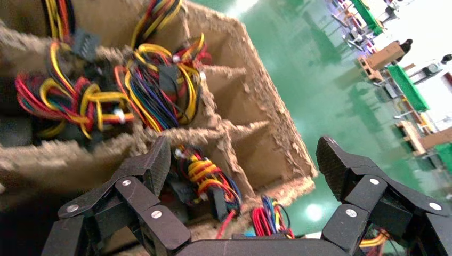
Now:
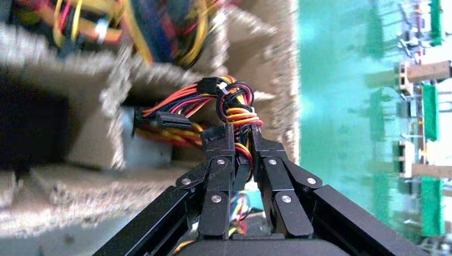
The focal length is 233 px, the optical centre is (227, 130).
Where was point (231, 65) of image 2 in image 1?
[219, 110]
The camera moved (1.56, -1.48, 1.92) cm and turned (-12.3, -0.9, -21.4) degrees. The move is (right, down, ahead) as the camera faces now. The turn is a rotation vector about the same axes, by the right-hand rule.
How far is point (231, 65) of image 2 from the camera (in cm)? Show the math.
In image 1: (219, 110)
Lens distortion: small
Without the rotation = (219, 110) rotated by (12.3, 0.9, 21.4) degrees = (240, 58)
Parallax in x = 240 - 231 = 9 px, too small to triangulate
Depth by eye ~ 34.7 cm
